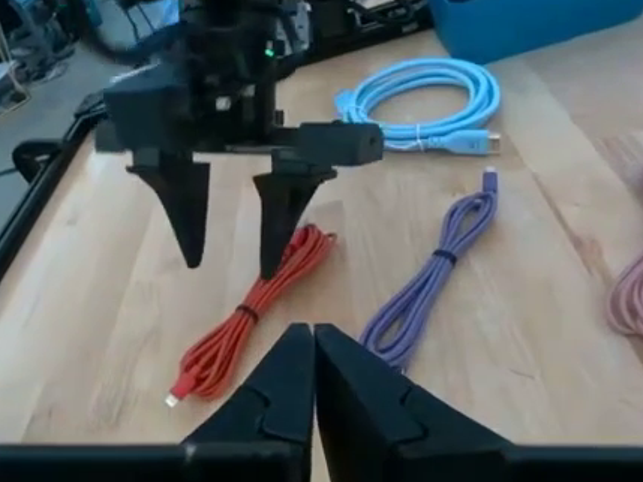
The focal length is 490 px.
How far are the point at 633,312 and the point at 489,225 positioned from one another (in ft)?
0.339

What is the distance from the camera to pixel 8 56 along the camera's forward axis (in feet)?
12.751

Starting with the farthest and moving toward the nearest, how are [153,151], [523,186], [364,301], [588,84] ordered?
[588,84] → [523,186] → [364,301] → [153,151]

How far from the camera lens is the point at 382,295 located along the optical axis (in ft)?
1.080

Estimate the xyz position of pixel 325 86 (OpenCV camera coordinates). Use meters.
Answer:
(0.003, -0.179, 0.570)

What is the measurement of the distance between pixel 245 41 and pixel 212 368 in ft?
0.637

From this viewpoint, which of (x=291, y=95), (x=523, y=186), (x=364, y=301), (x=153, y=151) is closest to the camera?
(x=153, y=151)

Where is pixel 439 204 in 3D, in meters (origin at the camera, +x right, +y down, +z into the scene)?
(0.087, -0.027, 0.379)

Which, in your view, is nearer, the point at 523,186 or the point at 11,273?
the point at 523,186

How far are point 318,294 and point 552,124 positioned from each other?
23.8 cm

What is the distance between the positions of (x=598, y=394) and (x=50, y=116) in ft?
12.581

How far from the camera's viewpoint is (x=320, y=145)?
0.819 ft

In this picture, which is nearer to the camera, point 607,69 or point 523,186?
point 523,186

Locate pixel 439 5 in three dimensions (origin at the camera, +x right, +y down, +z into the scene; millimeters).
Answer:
(117, -236, 509)

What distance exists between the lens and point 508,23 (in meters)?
0.483

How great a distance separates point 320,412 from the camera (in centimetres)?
9.2

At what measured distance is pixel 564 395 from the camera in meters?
0.255

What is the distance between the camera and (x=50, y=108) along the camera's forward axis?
343.0 cm

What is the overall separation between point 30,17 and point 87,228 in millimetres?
4491

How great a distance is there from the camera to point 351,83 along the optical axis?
56.0cm

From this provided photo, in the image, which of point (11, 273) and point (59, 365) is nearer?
point (59, 365)

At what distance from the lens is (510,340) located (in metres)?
0.285

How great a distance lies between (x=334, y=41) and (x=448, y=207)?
0.336m
